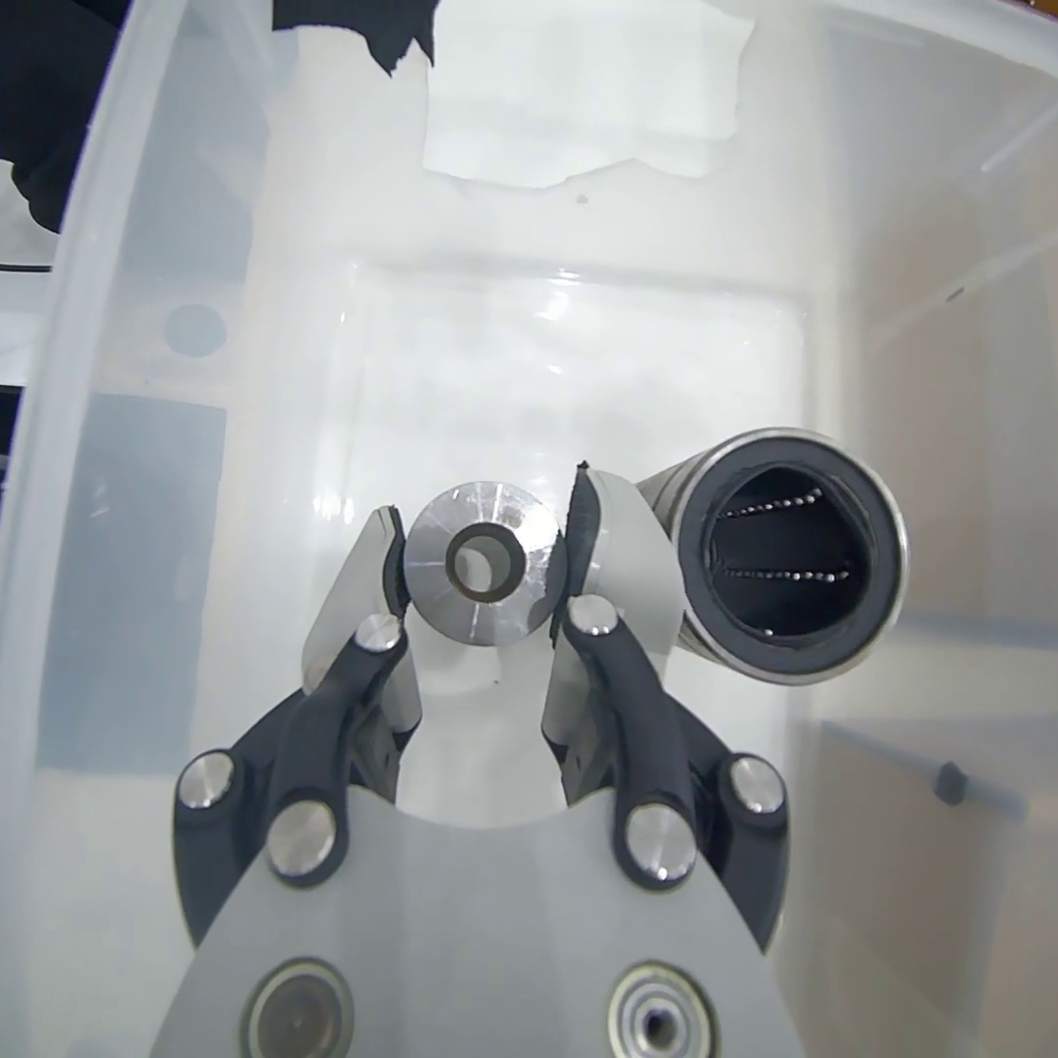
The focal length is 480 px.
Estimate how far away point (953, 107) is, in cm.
9.5
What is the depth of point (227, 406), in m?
0.15
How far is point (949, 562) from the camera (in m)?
0.11
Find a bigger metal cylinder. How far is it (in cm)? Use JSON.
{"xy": [787, 538], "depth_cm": 11.4}
